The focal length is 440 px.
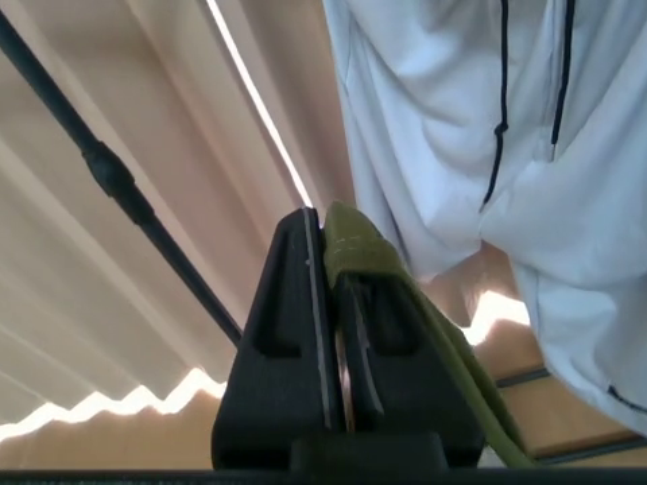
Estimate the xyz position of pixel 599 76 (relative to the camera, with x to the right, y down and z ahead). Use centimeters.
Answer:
(19.0, -11.6, 32.1)

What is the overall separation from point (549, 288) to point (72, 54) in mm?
710

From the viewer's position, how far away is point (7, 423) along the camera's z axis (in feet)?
3.98

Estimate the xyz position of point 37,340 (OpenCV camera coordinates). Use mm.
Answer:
(-695, 237, 999)

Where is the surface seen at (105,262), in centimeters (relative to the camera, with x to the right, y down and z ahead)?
(-44.1, 3.9, 84.7)

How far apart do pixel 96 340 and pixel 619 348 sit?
40.76 inches

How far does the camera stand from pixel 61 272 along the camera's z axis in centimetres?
88.7

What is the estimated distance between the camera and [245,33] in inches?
22.94

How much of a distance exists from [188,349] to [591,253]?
3.121 ft

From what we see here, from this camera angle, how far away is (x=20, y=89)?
2.042 feet

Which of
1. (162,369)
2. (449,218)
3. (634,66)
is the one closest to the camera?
(634,66)

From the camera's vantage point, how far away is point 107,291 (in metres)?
0.95

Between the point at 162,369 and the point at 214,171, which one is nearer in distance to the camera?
the point at 214,171

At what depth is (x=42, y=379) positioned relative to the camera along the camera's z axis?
1098 mm

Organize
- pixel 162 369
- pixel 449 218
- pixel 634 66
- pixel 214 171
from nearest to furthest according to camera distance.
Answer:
pixel 634 66, pixel 449 218, pixel 214 171, pixel 162 369

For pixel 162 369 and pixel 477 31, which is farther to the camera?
pixel 162 369

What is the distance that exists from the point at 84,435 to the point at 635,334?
4.481ft

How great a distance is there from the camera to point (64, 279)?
2.944 feet

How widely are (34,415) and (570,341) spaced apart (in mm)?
1363

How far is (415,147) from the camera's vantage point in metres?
0.56

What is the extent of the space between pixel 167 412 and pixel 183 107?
89.4 cm

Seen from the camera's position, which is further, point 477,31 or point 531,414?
point 531,414

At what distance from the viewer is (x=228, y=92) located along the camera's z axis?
0.64 metres
